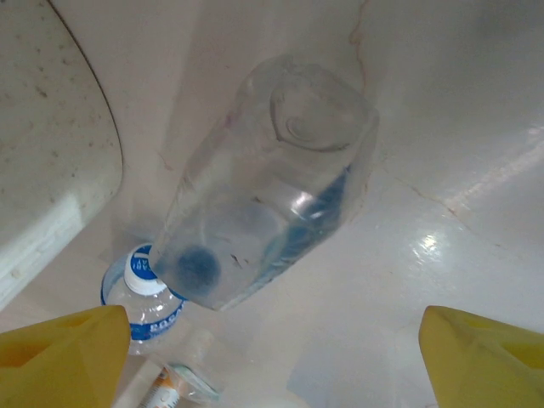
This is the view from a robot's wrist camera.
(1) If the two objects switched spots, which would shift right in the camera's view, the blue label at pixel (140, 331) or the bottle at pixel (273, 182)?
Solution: the blue label
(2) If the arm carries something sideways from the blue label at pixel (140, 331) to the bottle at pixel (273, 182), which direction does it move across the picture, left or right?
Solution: right
